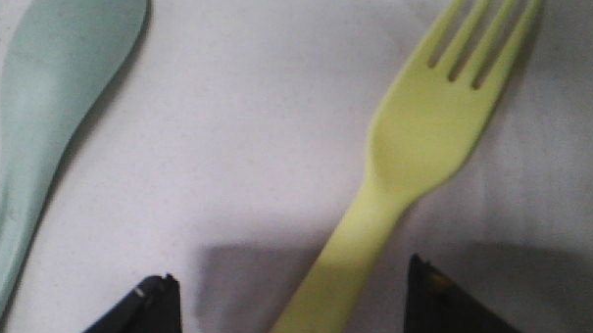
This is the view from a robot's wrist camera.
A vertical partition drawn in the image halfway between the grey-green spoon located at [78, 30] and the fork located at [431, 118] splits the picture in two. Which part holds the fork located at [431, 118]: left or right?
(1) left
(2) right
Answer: 2
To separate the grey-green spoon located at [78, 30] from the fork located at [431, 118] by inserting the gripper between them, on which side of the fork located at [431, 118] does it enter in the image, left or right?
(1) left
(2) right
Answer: 1
